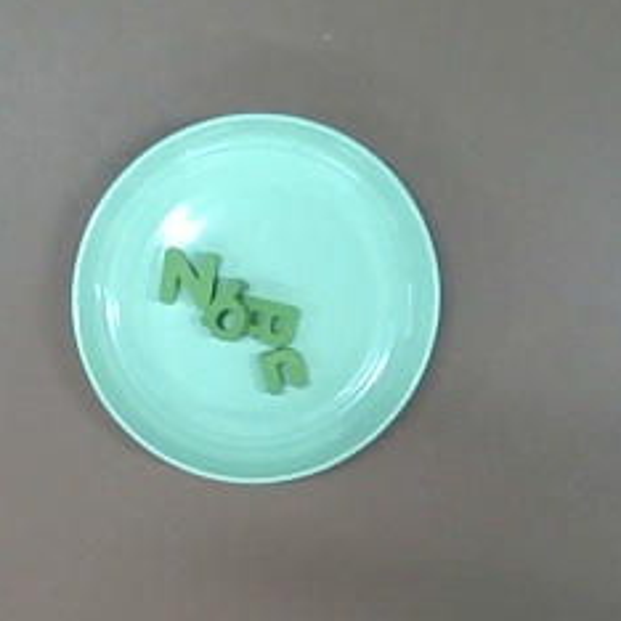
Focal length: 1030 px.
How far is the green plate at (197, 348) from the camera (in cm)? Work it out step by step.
Actual size ≈ 19.9 cm
Edge pixels: (126, 428), (386, 167)
Size in the image = √((386 - 126)² + (428 - 167)²) = 368 px
Distance from the camera = focal length · actual size / size in the image = 1030 · 19.9 / 368 = 55.7 cm
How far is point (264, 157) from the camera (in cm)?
56.0
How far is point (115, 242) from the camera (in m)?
0.567
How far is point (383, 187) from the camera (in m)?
0.548
